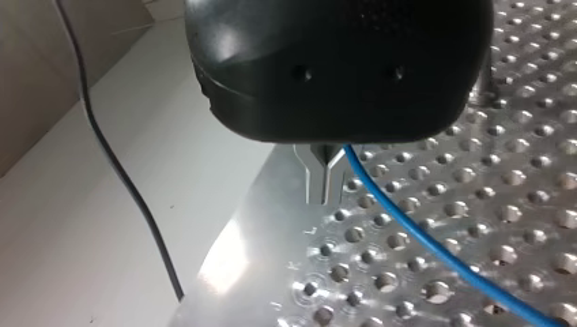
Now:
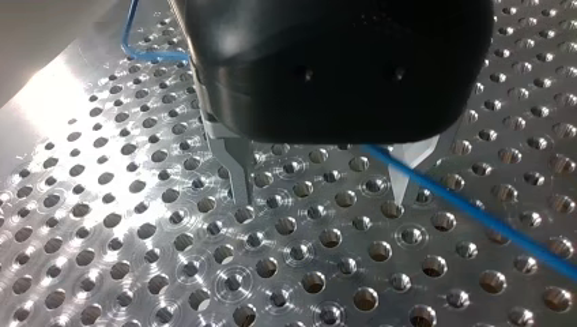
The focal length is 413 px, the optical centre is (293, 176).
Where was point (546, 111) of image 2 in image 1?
out of view
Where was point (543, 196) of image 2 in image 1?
out of view
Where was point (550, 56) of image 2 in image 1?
out of view
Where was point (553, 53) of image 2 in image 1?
out of view
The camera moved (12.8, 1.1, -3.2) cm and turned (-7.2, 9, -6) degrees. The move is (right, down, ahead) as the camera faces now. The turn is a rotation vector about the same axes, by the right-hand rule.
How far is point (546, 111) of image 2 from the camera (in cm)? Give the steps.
Match in image 1: out of view, so can't triangulate
Depth ≈ 19.1 cm
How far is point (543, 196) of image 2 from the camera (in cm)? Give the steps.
Match in image 1: out of view, so can't triangulate
Depth ≈ 16.5 cm
